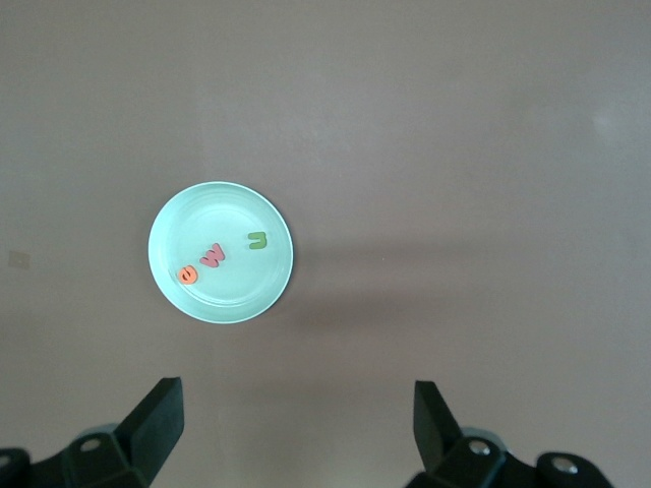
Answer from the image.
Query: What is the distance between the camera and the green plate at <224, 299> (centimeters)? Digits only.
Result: 56.7
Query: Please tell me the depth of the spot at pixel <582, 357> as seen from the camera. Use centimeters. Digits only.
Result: 58.3
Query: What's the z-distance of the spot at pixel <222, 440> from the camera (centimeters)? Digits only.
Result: 60.8
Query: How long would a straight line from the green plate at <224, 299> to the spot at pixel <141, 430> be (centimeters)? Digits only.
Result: 46.2
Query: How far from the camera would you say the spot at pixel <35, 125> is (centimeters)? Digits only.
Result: 53.6
